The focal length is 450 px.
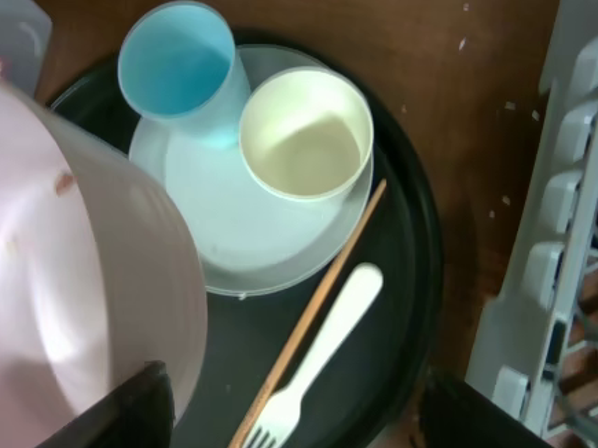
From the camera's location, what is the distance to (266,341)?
32.4 cm

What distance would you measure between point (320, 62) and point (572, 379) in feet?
0.93

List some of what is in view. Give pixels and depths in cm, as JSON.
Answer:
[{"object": "wooden chopstick", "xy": [304, 320], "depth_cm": 31.8}, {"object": "light blue cup", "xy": [173, 58], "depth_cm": 30.9}, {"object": "pale plate", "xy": [257, 232], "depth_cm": 33.7}, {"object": "white fork", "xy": [312, 360], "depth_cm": 30.8}]

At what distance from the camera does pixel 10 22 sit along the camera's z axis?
0.35 meters

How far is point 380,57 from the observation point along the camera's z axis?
35.1 centimetres

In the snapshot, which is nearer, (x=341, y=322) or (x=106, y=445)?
(x=106, y=445)

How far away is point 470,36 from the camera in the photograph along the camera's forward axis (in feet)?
1.12

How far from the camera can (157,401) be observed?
0.09 m

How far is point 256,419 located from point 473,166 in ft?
0.78

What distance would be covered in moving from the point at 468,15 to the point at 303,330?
0.27 m

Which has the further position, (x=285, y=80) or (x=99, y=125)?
(x=99, y=125)

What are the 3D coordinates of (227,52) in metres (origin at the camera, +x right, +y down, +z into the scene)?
(-0.049, -0.117, 0.305)

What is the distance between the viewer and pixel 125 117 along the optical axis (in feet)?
1.22

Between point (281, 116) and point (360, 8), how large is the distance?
0.14 meters

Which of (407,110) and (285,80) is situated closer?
(285,80)

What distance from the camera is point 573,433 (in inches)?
11.00

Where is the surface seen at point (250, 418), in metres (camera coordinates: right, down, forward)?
(-0.034, 0.137, 0.314)

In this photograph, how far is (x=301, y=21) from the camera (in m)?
0.37
